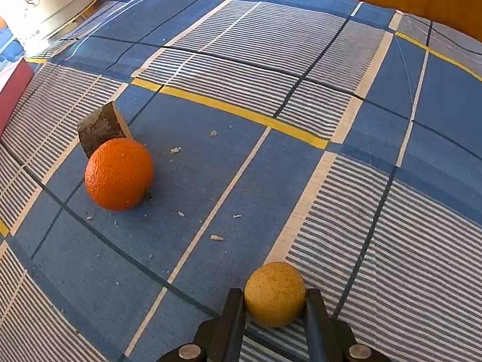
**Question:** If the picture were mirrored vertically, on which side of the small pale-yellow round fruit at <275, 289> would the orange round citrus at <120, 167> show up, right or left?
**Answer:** Left

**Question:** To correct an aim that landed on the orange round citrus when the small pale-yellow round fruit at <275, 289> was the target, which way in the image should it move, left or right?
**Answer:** Right

